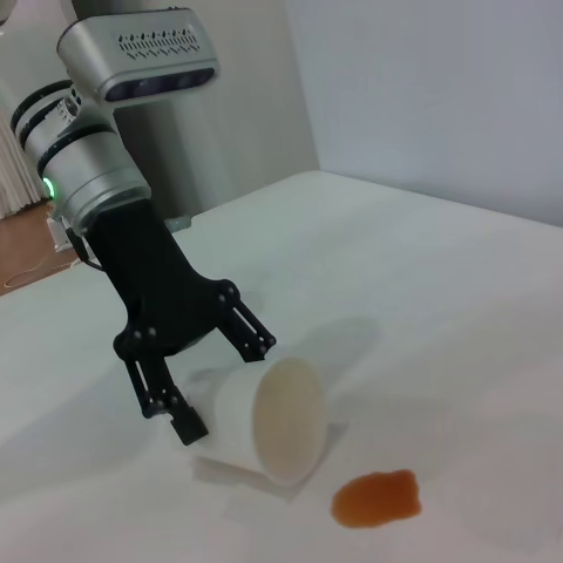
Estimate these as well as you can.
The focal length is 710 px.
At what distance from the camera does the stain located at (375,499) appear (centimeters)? Estimated at 38.0 cm.
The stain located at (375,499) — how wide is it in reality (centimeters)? About 4.6 cm.
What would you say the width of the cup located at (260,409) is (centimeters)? I'd put it at 7.4 cm.
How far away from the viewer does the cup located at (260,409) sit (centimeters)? Maybe 38.6 cm.
